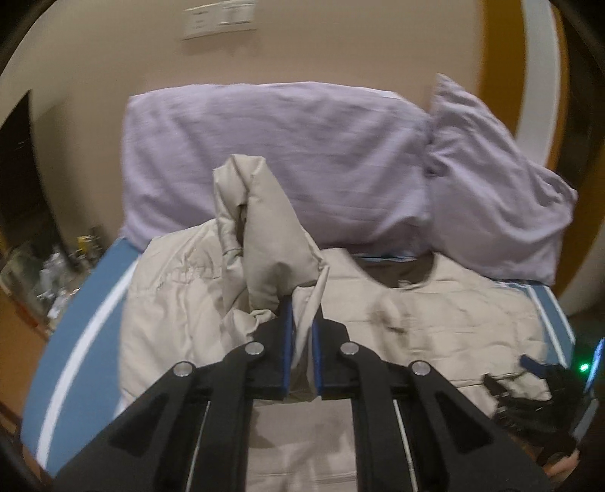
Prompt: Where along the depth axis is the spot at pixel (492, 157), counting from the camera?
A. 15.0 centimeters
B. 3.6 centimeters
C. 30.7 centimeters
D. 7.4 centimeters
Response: C

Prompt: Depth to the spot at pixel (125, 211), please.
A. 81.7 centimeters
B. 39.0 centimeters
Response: B

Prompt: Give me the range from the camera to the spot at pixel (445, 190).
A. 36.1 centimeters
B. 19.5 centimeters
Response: A

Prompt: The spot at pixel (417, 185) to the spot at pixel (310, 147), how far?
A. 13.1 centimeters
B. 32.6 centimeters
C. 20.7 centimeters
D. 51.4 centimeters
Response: C

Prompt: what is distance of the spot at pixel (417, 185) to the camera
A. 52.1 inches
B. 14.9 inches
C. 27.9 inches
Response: B

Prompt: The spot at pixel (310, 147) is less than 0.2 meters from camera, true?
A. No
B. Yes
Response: A

